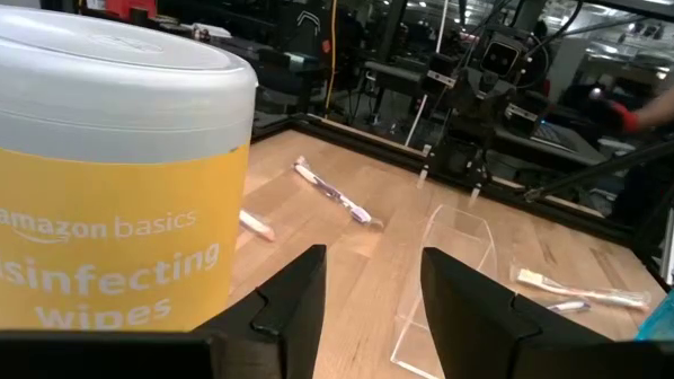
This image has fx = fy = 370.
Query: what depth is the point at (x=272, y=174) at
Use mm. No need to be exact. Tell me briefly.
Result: Looks like 585 millimeters.
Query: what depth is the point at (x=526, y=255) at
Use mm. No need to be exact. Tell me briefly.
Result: About 547 millimeters from the camera.
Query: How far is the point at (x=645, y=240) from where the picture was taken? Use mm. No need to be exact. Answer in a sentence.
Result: It's roughly 651 millimeters from the lens.
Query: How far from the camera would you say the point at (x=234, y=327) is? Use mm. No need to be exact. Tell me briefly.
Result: About 59 millimeters.
